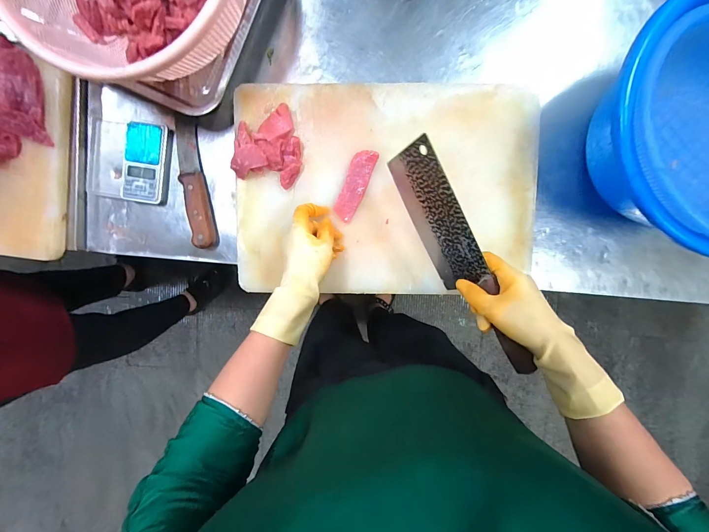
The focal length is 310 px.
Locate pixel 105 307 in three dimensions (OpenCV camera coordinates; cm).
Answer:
(-103.9, 17.4, 127.9)

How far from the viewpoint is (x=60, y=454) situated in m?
1.45

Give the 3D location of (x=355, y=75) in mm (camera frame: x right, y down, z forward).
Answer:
(2, -290, 466)

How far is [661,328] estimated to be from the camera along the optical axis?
128.6cm

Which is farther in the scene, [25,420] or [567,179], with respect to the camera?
[25,420]

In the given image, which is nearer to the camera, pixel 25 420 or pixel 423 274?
pixel 423 274

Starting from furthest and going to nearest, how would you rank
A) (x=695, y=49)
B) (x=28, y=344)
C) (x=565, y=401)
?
(x=28, y=344)
(x=695, y=49)
(x=565, y=401)

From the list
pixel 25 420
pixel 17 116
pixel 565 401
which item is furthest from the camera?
pixel 25 420

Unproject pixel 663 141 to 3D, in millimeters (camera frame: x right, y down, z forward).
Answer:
(419, -169, 416)

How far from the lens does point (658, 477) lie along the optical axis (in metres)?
0.27

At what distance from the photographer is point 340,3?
1.470 ft

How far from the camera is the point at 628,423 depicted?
28.3cm

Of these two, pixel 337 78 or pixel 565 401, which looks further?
pixel 337 78

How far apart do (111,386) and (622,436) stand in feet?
5.72

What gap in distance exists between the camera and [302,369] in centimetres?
55.6

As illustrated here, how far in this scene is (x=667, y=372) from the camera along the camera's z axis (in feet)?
4.51

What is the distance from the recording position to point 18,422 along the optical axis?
1378 millimetres

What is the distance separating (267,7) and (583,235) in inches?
23.33

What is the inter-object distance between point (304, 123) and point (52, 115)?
1.193ft

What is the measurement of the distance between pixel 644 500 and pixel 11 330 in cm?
97.2

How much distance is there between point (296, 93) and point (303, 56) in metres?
0.07

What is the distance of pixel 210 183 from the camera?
0.49 metres

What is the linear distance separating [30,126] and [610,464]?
811mm
